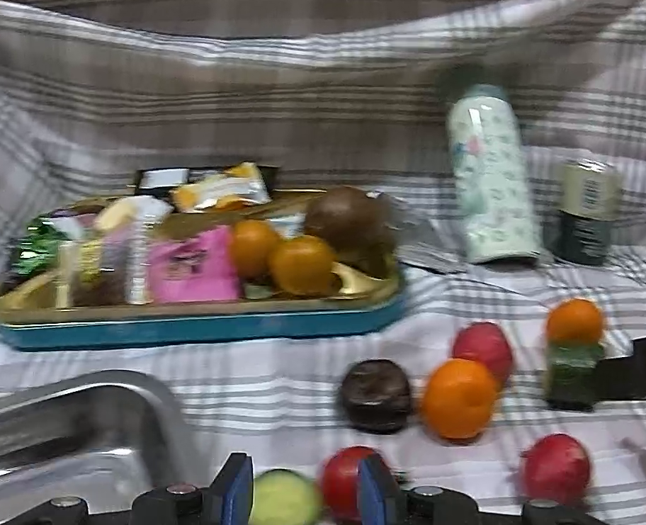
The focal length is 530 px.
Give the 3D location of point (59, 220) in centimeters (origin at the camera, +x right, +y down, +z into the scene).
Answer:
(-21.3, -4.0, 39.5)

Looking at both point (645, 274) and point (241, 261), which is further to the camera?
point (645, 274)

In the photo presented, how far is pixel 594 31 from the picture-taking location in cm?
42.0

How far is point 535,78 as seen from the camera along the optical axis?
47.3cm

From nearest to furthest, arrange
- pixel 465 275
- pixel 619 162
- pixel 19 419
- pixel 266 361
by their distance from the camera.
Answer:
1. pixel 19 419
2. pixel 266 361
3. pixel 465 275
4. pixel 619 162

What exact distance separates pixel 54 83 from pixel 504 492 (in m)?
0.51

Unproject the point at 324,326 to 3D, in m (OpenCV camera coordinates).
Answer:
(0.001, 0.041, 0.335)

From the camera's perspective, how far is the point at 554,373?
0.900ft

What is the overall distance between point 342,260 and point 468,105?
7.73 inches

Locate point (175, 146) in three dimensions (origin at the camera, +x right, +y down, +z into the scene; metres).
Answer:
(-0.145, -0.119, 0.505)

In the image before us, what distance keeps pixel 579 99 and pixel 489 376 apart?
1.114ft

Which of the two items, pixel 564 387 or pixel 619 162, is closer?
pixel 564 387

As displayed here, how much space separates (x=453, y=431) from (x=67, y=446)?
204mm

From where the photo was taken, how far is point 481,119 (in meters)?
0.45

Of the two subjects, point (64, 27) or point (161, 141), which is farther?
point (161, 141)

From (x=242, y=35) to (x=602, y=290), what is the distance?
38.3 cm

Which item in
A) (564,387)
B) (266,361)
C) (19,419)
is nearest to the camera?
(19,419)

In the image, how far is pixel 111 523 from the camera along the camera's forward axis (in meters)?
0.09

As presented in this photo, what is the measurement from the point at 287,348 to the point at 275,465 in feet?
0.30

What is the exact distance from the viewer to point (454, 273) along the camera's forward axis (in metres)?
0.41

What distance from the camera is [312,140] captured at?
1.708 ft

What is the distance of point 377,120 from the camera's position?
1.701ft

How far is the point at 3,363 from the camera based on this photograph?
317 mm
